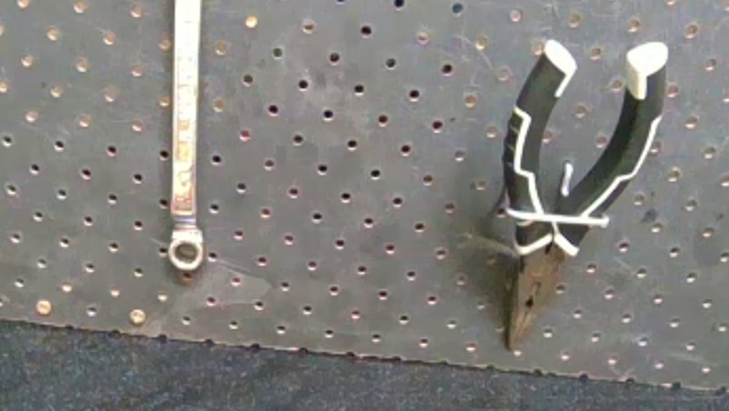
(1) the depth at pixel column 112, row 401, in centimeters?
Solution: 31.2cm
(2) Tell me the distance from the viewpoint to pixel column 140, row 127. (in centimeters)
Solution: 32.2cm
(3) i need the depth for pixel column 340, row 9
(in centimeters)
Solution: 31.1cm
(4) Distance of pixel column 218, row 403 from the lens, in centimeters?
Solution: 32.2cm
(5) Depth to pixel column 437, row 382, please. (in centimeters)
Solution: 36.1cm
(6) Can you measure pixel column 340, row 9 to pixel column 64, row 251, in centimeters?
Solution: 18.5cm
